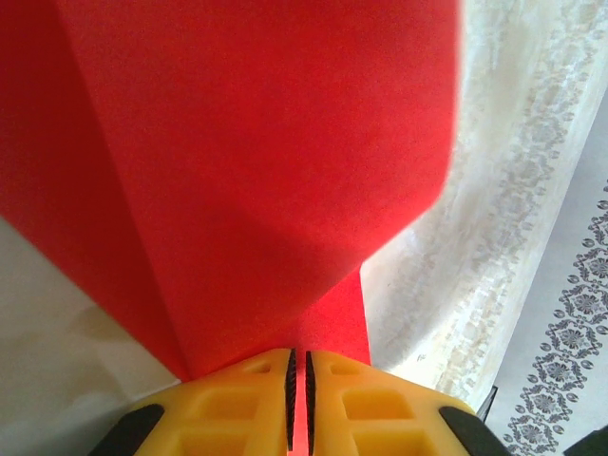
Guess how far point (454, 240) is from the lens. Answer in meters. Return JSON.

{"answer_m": 0.178}

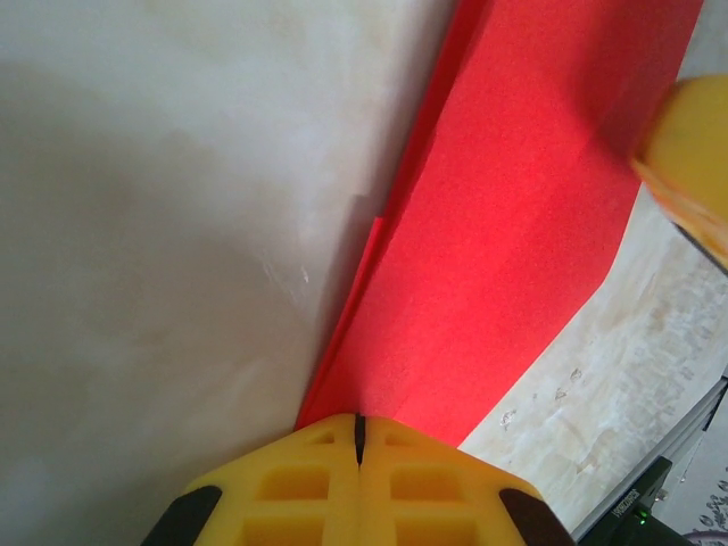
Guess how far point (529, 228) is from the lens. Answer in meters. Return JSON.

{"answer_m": 0.107}

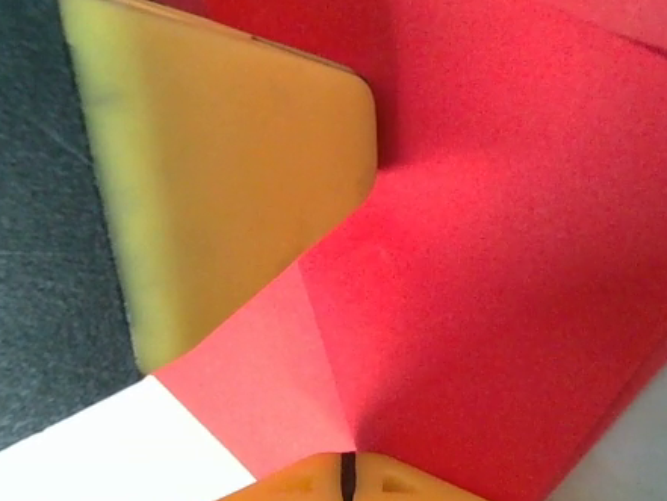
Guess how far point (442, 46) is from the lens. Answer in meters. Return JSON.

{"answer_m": 0.072}

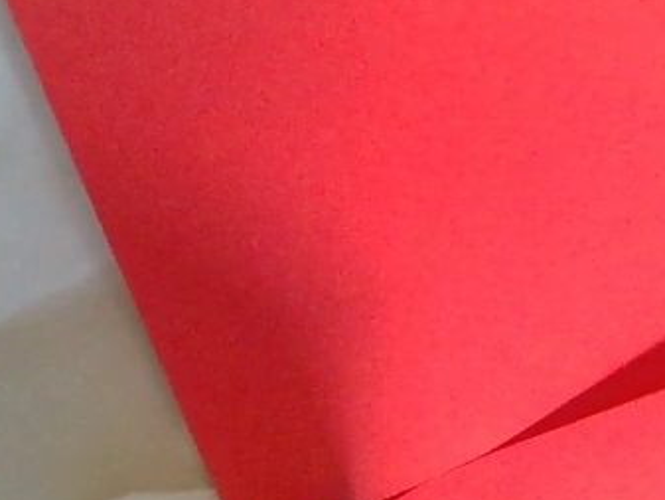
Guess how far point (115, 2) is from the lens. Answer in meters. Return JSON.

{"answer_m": 0.072}

